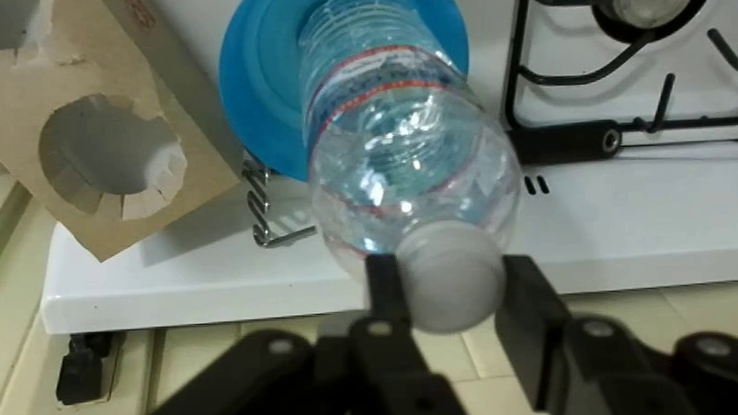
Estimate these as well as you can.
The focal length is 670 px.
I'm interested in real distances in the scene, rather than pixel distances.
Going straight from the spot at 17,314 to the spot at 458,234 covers 49.1 cm.
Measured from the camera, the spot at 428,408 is 9.6 cm away.
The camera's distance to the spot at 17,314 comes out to 53.2 cm.
